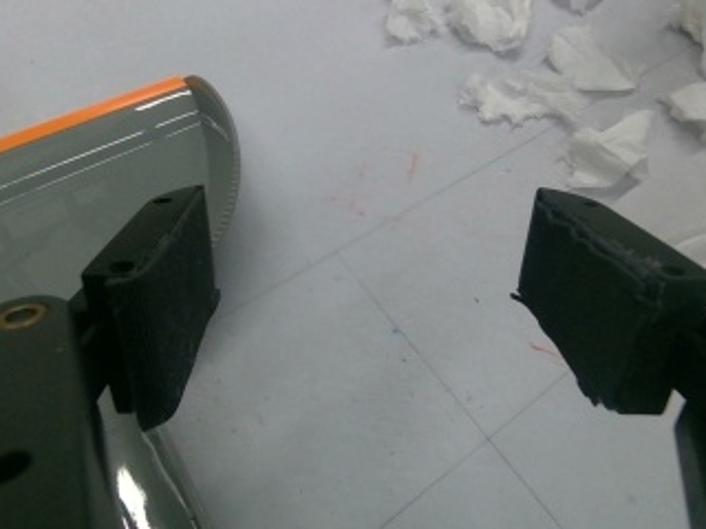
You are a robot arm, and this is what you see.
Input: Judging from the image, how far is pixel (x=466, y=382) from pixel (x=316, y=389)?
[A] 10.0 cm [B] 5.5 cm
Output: B
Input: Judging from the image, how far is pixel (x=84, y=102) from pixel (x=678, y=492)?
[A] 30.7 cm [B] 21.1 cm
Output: A
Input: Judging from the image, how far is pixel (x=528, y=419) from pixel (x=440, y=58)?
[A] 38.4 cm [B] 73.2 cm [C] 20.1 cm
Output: C
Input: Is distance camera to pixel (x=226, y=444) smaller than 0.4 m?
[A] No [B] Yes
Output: B
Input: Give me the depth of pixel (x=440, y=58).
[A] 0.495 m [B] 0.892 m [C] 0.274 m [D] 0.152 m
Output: C
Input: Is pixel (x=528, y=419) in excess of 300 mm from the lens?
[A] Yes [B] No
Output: B
